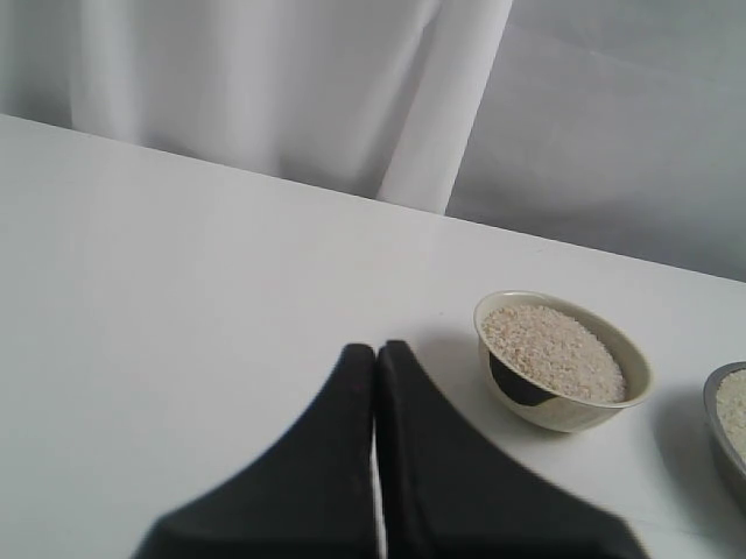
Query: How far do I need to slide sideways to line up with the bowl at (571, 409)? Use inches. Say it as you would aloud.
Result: five inches to the right
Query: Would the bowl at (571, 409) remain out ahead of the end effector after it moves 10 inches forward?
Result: no
